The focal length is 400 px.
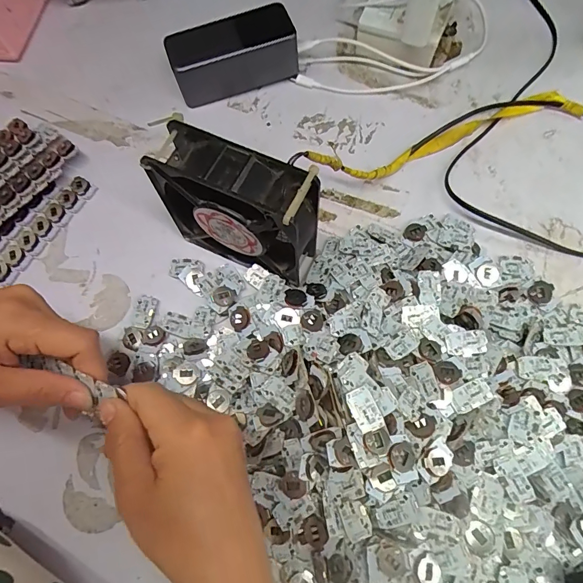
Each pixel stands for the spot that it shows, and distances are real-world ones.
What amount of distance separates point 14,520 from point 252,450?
18.5cm

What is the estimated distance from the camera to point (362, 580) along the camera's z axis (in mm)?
265

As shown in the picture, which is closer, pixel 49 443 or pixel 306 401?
pixel 306 401

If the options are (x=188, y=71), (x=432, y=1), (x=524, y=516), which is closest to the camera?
(x=524, y=516)

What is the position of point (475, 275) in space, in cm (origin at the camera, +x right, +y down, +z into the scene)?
(15.7, -1.4, 34.1)

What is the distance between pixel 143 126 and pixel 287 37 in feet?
0.582

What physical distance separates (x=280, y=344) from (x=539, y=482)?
0.707 feet

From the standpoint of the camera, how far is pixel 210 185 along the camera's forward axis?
260 mm

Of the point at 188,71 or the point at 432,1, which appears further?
the point at 188,71

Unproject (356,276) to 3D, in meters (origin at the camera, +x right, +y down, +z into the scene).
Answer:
(0.056, -0.013, 0.350)

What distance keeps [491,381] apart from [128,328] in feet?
0.973

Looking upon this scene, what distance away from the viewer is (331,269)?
35.4cm

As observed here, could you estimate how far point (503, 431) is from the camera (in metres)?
0.294

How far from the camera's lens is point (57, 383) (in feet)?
0.805

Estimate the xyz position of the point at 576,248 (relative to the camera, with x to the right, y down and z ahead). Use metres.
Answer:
(0.260, -0.039, 0.365)

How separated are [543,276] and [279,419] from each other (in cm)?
26.3

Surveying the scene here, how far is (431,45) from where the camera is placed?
402 millimetres

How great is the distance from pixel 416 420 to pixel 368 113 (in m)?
0.313

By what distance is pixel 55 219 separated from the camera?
390 millimetres

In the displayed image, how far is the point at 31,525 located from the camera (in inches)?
11.71

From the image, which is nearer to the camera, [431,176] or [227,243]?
[227,243]

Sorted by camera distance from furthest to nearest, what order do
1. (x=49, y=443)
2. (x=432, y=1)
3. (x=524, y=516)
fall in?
(x=432, y=1)
(x=49, y=443)
(x=524, y=516)

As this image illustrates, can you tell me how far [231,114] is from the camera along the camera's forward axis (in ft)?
1.432
